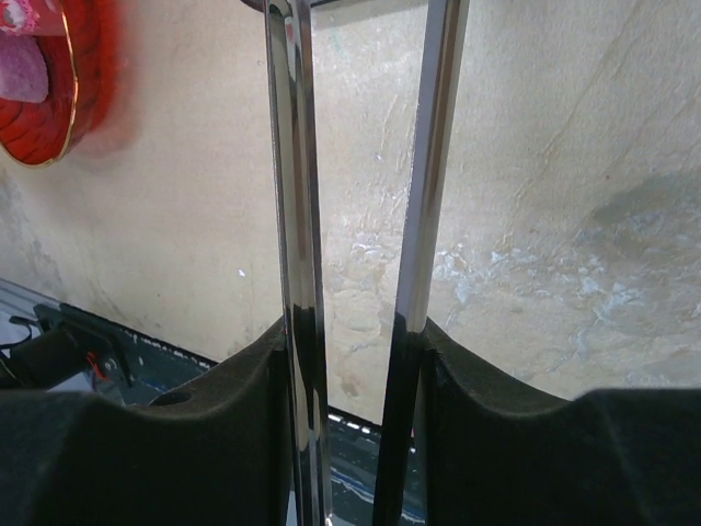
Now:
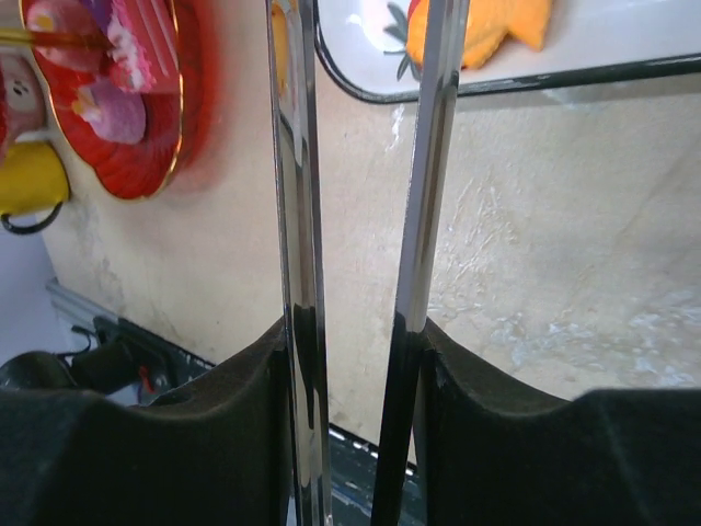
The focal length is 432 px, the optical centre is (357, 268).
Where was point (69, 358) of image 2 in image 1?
[6, 350]
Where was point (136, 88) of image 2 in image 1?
[17, 26]
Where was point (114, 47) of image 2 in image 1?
out of view
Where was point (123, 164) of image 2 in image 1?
[30, 127]
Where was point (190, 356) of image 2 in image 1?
[136, 335]
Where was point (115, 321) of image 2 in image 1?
[57, 307]
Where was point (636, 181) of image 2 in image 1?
[570, 74]
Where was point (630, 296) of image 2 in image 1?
[572, 209]
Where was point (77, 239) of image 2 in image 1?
[3, 222]
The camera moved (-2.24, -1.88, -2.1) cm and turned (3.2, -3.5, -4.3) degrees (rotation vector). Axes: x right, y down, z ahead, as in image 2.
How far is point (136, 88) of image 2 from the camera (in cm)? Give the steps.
Match in image 1: (17, 26)
Lens distortion: small
Corrected for the turn = (17, 26) rotated by (-3.2, 3.5, 4.3) degrees = (83, 44)
Shift in x = 83 - 136 = -53 px
Pixels from centre = 83 - 357 = -274 px
Depth = (focal length × move right - pixels from centre × move ahead) / shift = (432 × (-2.24) - (-274) × (-2.1)) / (-53) = (-967.68 - 575.4) / (-53) = -1543.08 / (-53) = 29.1 cm
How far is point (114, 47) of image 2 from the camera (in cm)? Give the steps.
Match in image 1: out of view, so can't triangulate
Estimated depth ≈ 28.9 cm
